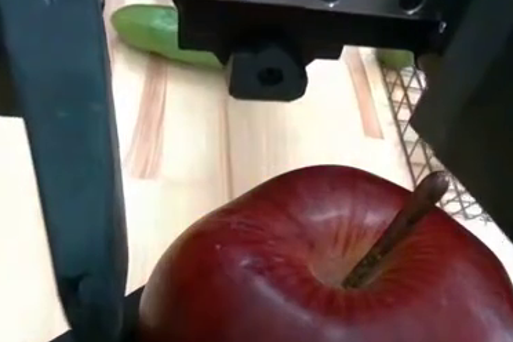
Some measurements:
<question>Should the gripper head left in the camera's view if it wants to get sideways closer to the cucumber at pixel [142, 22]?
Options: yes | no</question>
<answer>yes</answer>
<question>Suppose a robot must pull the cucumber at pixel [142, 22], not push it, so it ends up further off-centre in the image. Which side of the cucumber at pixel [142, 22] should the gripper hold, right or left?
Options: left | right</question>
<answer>left</answer>
